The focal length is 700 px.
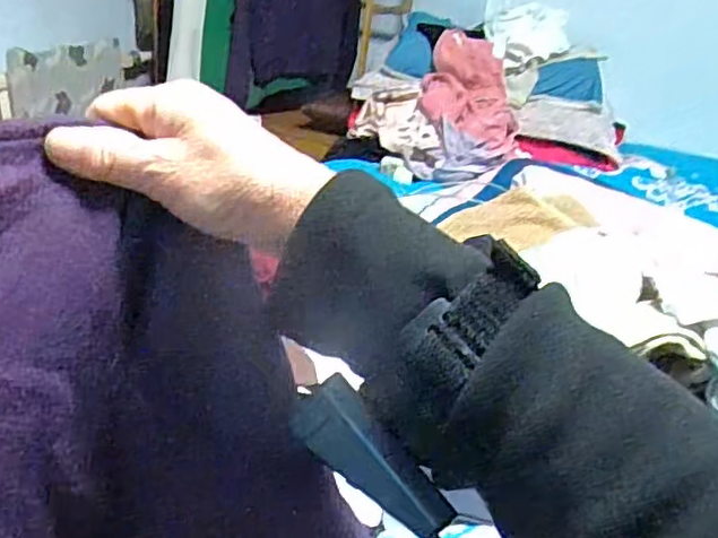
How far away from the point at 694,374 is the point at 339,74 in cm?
162.7

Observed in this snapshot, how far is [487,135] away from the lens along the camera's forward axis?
164.9 centimetres

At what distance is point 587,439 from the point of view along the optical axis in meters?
0.23

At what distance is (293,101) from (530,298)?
202.3 centimetres

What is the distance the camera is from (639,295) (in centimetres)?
77.0

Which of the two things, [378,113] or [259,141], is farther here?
[378,113]

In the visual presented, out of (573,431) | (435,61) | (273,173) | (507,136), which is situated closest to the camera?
(573,431)

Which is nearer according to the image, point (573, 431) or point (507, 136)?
point (573, 431)

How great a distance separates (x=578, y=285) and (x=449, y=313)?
594 mm

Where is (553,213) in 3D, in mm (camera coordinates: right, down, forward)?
(307, -88, 1110)

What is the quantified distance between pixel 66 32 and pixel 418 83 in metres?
0.97

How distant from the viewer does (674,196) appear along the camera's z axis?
1.66 meters

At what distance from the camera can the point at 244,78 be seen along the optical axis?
7.186 feet

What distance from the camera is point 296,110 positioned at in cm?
217.6

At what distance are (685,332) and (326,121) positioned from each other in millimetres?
1620

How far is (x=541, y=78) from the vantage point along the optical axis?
5.898ft

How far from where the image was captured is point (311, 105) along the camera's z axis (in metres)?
2.16

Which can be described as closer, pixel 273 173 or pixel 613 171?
pixel 273 173

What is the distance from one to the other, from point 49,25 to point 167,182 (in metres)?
1.87

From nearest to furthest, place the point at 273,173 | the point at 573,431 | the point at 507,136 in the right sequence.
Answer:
the point at 573,431, the point at 273,173, the point at 507,136

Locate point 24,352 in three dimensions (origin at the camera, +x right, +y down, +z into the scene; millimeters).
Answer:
(-134, 33, 280)

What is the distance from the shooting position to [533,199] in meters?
1.15

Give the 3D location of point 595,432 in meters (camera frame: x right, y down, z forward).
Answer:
(0.076, 0.052, 0.225)
